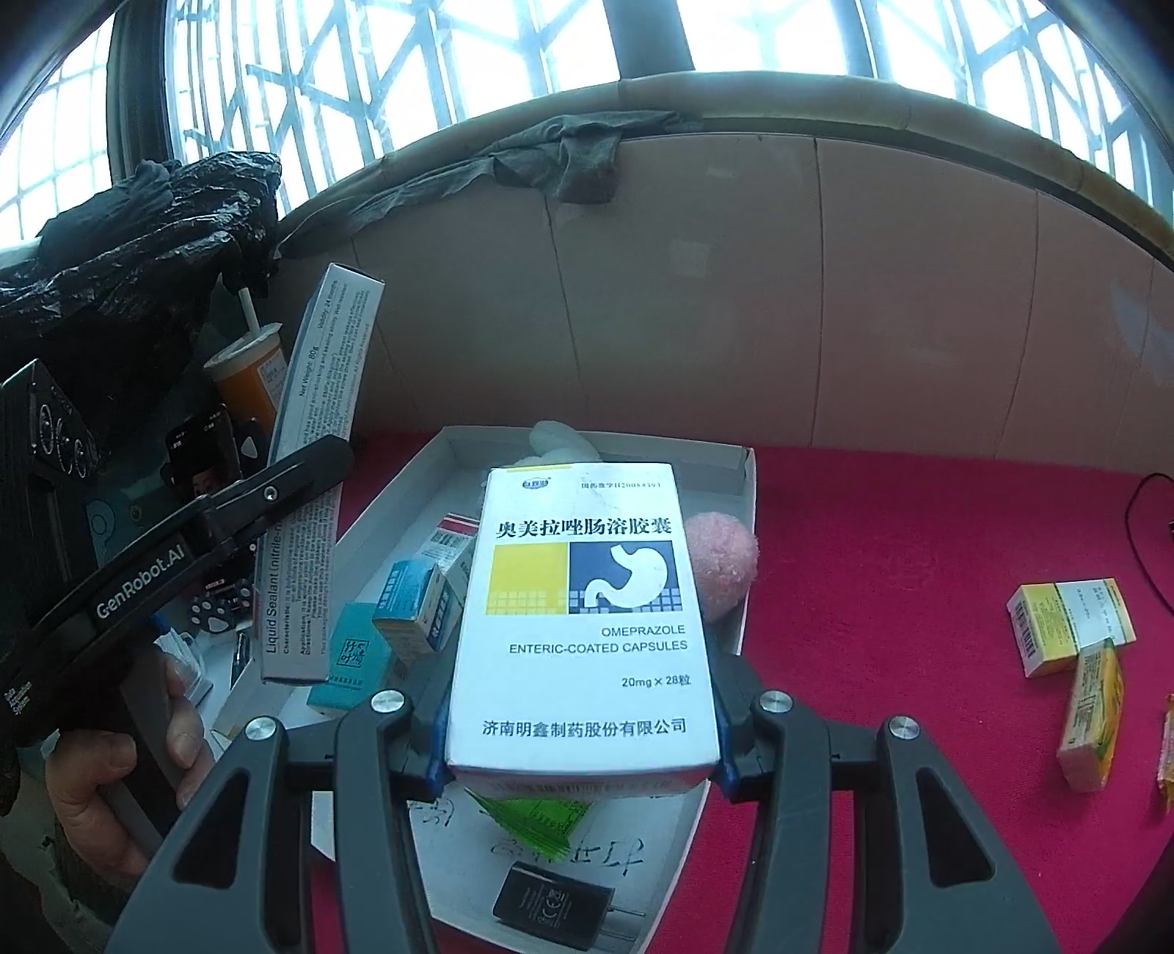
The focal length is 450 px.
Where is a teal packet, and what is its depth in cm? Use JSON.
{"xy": [353, 654], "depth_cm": 22.0}
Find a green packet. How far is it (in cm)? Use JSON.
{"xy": [536, 815], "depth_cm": 14.7}
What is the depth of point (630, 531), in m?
0.105
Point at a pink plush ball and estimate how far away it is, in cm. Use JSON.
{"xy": [723, 562], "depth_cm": 19.1}
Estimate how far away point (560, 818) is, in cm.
14.5
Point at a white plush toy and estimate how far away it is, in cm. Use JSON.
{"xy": [562, 441], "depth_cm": 31.0}
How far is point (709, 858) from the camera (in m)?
0.145
